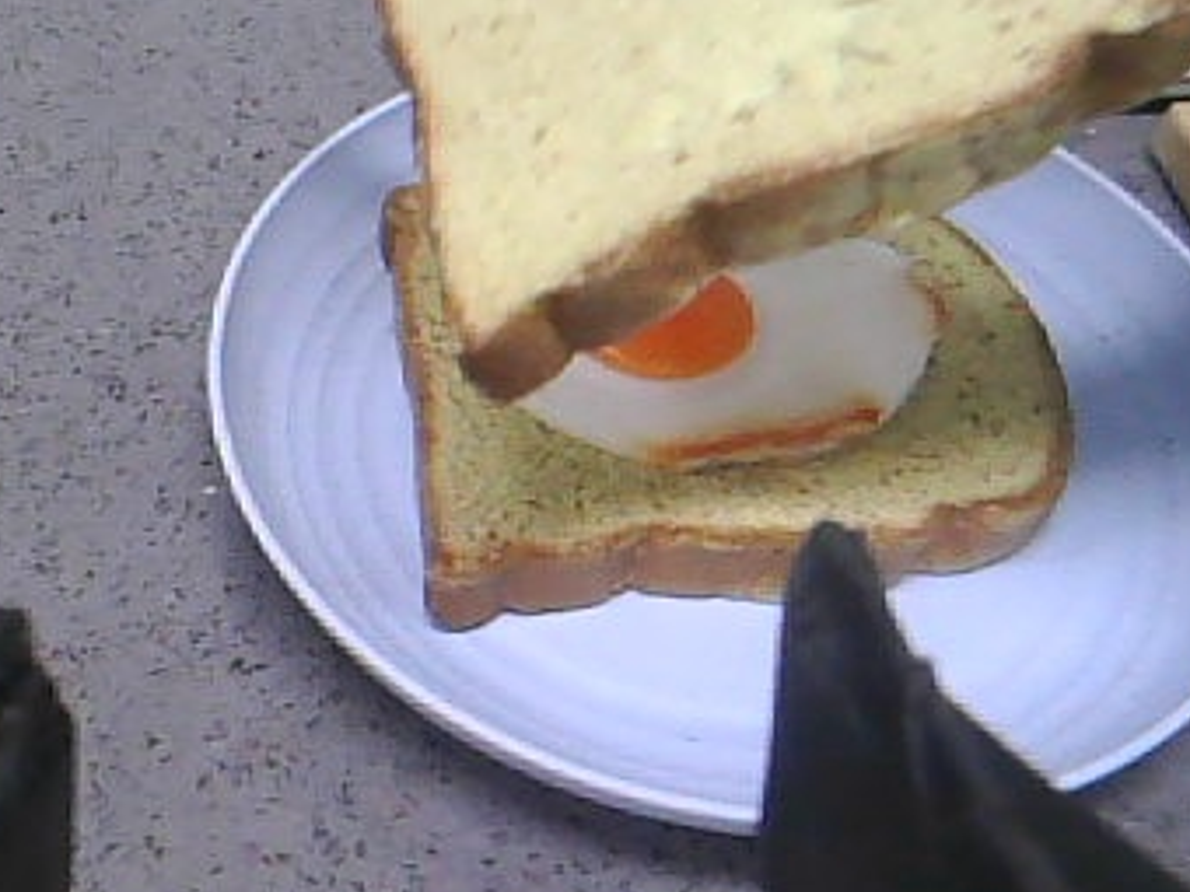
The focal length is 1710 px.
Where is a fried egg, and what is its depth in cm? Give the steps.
Position in the image: (806, 348)
Endpoints: (548, 420), (940, 315)
Span in pixels = √((940 - 548)² + (420 - 315)²) = 406 px
Physical span ≈ 9.1 cm
Depth = focal length × physical span / span in pixels = 1710 × 9.1 / 406 = 38.3 cm
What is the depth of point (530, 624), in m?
0.34
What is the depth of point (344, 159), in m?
0.41
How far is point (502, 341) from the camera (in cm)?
27.2
